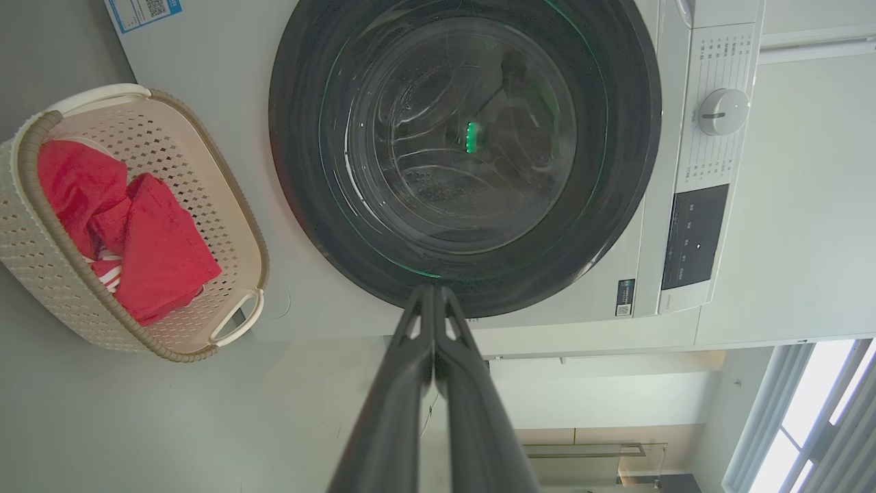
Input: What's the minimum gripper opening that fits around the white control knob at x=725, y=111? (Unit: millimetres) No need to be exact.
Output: 62 mm
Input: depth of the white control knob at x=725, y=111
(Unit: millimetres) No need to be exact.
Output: 407 mm
